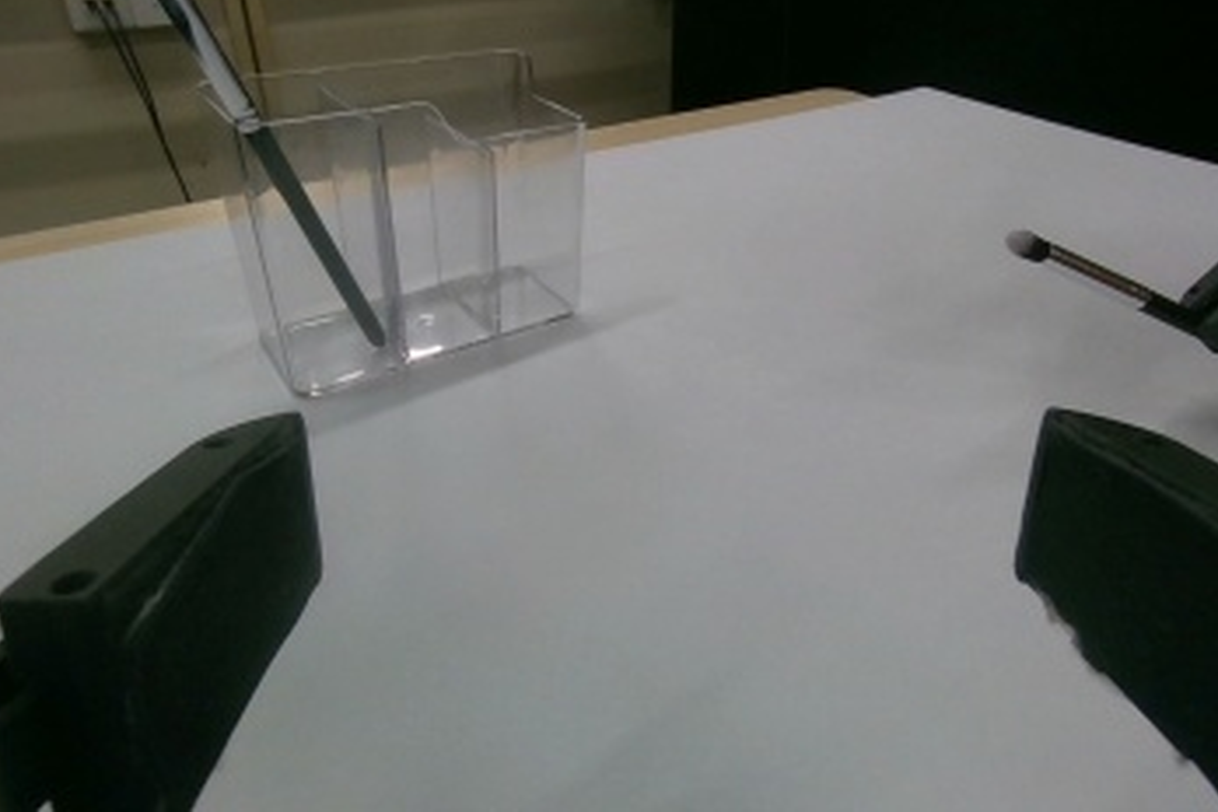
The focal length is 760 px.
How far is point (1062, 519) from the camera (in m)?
0.078
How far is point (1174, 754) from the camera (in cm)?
17.9
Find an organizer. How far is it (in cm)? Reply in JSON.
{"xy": [435, 155], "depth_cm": 26.1}
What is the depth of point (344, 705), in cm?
18.4
